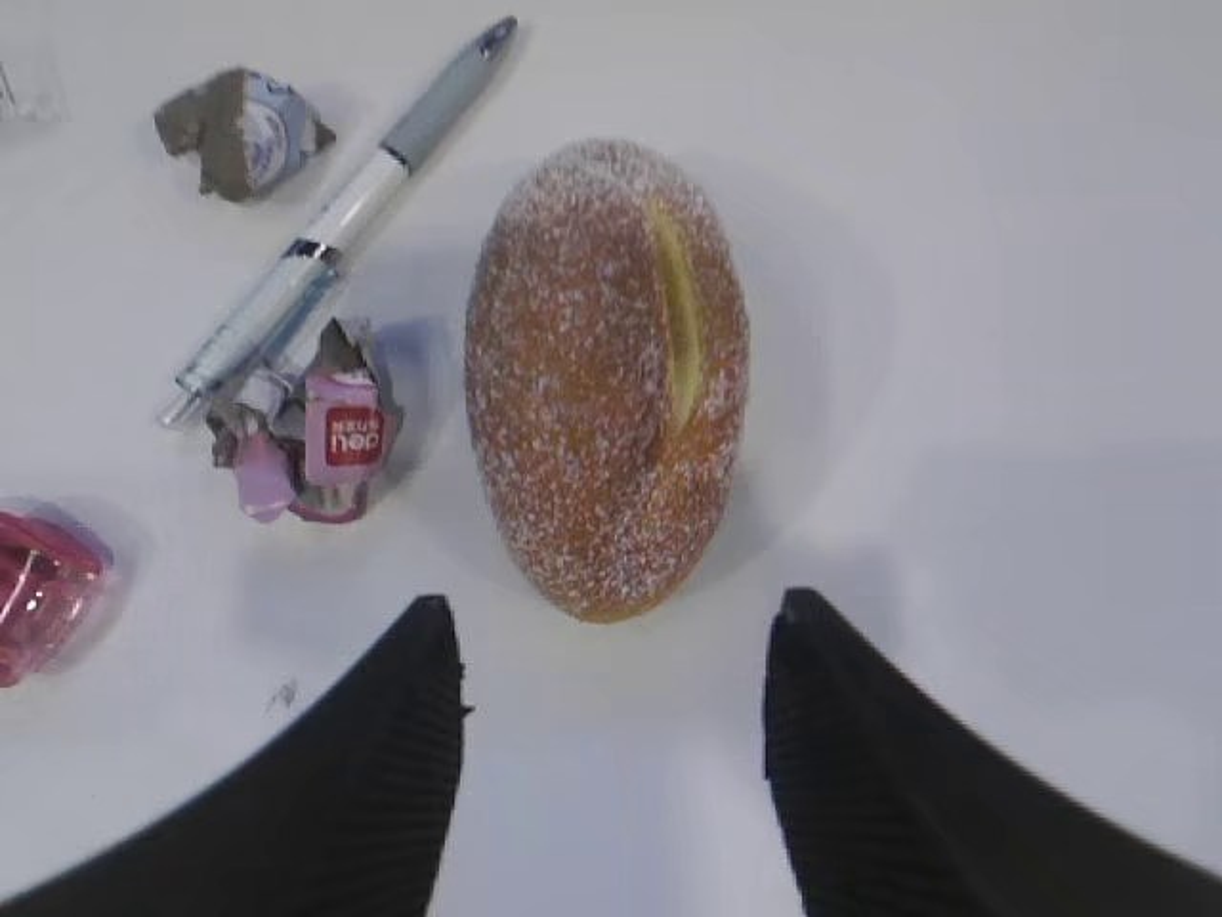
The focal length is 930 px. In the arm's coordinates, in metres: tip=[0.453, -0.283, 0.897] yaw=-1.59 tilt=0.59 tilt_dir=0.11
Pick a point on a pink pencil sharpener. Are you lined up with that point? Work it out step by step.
Pink pencil sharpener: at (52, 574)
Where the gripper would land: (631, 598)
Offset right in the picture ≈ -0.141 m
Offset up in the picture ≈ 0.006 m
Picture right, in the arm's axes = (cos(yaw), sin(yaw)) = (cos(-1.59), sin(-1.59)) = (-0.019, -1.000)
Picture up, in the arm's axes = (-sin(yaw), cos(yaw)) = (1.000, -0.019)
Move = offset right · picture right + offset up · picture up = -0.141 · (-0.019, -1.000) + 0.006 · (1.000, -0.019) = (0.009, 0.141) m
Target = tip + move = (0.453, -0.283) + (0.009, 0.141) = (0.462, -0.142) m
Length of the move = √(0.009² + 0.141²) = 0.141 m
Lined up (within 0.02 m)? 0.141 ≥ 0.02, so no
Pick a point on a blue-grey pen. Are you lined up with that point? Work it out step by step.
Blue-grey pen: at (281, 310)
Where the gripper would land: (631, 598)
Offset right in the picture ≈ -0.094 m
Offset up in the picture ≈ 0.074 m
Picture right, in the arm's axes = (cos(yaw), sin(yaw)) = (cos(-1.59), sin(-1.59)) = (-0.019, -1.000)
Picture up, in the arm's axes = (-sin(yaw), cos(yaw)) = (1.000, -0.019)
Move = offset right · picture right + offset up · picture up = -0.094 · (-0.019, -1.000) + 0.074 · (1.000, -0.019) = (0.076, 0.093) m
Target = tip + move = (0.453, -0.283) + (0.076, 0.093) = (0.529, -0.190) m
Length of the move = √(0.076² + 0.093²) = 0.120 m
Lined up (within 0.02 m)? 0.120 ≥ 0.02, so no
